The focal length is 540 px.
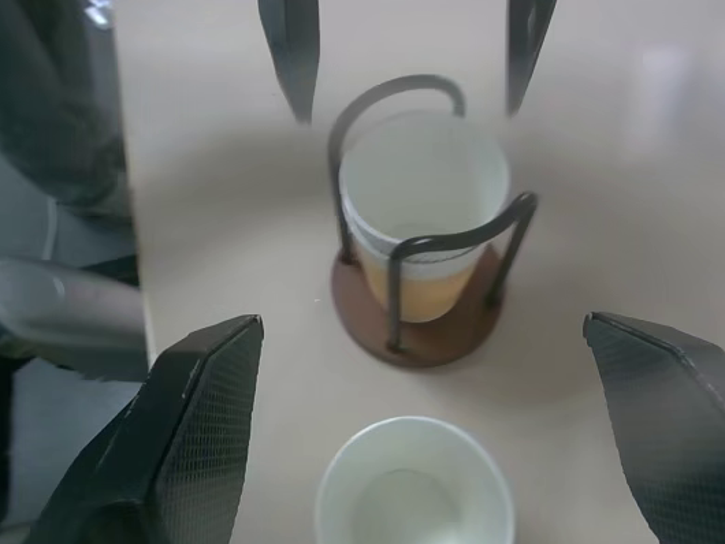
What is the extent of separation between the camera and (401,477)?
11.20 inches

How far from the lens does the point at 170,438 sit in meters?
0.062

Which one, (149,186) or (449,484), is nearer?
(449,484)

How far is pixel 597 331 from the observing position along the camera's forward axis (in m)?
0.096

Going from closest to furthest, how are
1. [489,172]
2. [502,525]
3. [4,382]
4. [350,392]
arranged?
1. [502,525]
2. [489,172]
3. [350,392]
4. [4,382]

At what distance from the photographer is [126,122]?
39.8 centimetres

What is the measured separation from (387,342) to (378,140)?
11.7 cm

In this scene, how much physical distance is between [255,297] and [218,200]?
0.255 ft

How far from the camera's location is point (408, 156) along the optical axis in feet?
0.846

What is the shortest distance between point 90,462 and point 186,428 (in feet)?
0.035

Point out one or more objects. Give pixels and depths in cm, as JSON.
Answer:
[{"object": "loose cup", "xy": [415, 514], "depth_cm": 27.6}, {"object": "holder", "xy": [415, 338], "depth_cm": 31.1}]

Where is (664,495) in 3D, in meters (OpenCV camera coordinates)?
(0.043, 0.032, 0.075)

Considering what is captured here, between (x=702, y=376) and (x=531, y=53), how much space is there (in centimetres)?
13.5

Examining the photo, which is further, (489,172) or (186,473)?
(489,172)

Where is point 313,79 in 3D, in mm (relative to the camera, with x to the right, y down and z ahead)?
(-18, -72, 204)

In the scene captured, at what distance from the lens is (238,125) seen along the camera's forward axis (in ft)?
1.290

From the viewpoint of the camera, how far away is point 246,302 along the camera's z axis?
13.10 inches

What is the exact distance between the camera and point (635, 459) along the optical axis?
83mm
